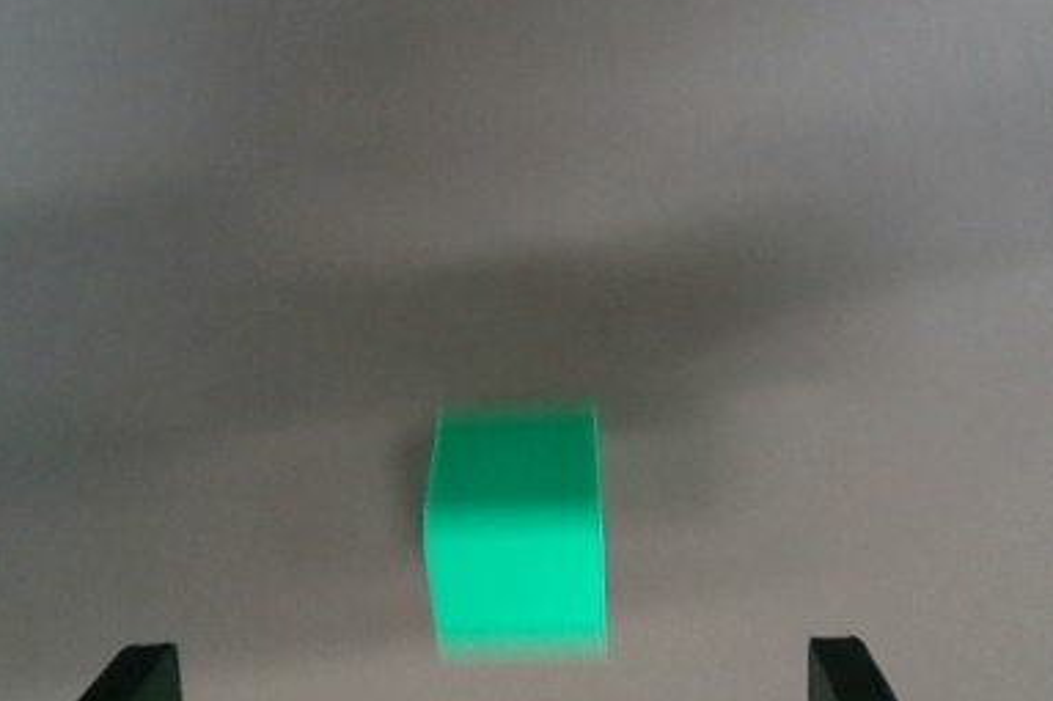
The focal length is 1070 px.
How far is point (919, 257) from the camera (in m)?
0.220
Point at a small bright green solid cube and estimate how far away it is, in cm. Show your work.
Pixel: (515, 490)
Endpoints: (511, 407), (518, 654)
Apparent size = sqrt((518 - 511)**2 + (654 - 407)**2) = 247 px
True size ~ 5.3 cm
Depth = focal length * true size / apparent size = 1070 * 5.3 / 247 = 23.0 cm
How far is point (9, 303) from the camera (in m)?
0.226
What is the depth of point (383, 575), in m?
0.265
